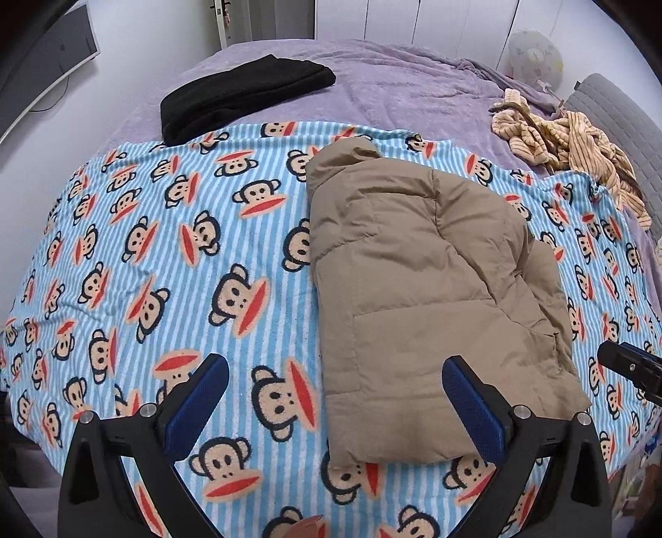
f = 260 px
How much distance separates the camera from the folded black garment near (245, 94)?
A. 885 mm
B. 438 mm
B
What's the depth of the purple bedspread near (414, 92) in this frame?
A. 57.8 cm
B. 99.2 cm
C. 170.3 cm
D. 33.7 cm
A
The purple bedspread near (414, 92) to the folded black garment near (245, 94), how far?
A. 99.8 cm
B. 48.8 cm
B
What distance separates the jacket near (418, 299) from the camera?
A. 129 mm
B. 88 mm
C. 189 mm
C
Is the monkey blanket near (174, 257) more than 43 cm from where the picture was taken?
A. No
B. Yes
A
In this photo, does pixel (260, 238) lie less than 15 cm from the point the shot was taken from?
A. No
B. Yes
A
